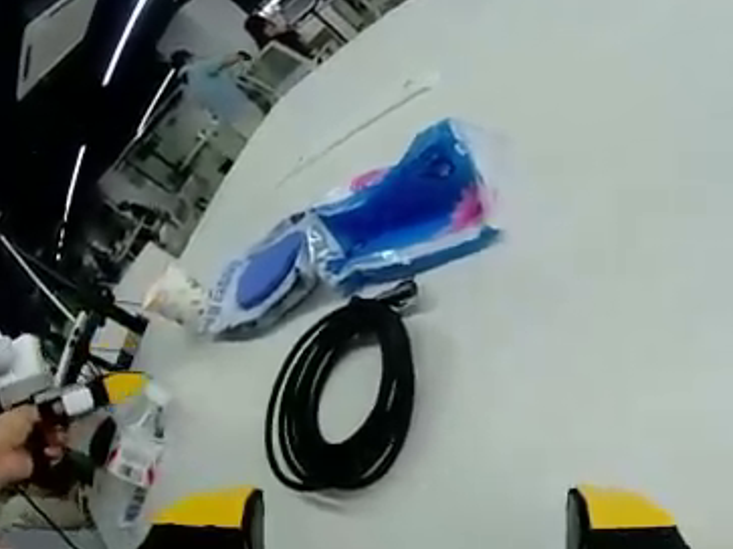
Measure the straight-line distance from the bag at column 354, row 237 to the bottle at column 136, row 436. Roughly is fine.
From the bag at column 354, row 237 to the bottle at column 136, row 436 it is 33cm.

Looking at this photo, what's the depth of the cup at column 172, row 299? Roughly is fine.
The camera is separated from the cup at column 172, row 299 by 46cm.

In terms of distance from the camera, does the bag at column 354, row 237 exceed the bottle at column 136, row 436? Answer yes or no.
no

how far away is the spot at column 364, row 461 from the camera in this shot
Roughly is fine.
The camera's distance to the spot at column 364, row 461 comes out to 19cm.

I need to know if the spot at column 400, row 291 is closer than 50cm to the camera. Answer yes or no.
yes

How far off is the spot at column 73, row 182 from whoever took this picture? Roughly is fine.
The distance between the lens and the spot at column 73, row 182 is 460cm.

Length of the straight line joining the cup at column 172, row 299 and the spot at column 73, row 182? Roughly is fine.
The segment joining the cup at column 172, row 299 and the spot at column 73, row 182 has a length of 570cm.

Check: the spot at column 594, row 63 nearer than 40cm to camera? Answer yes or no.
yes

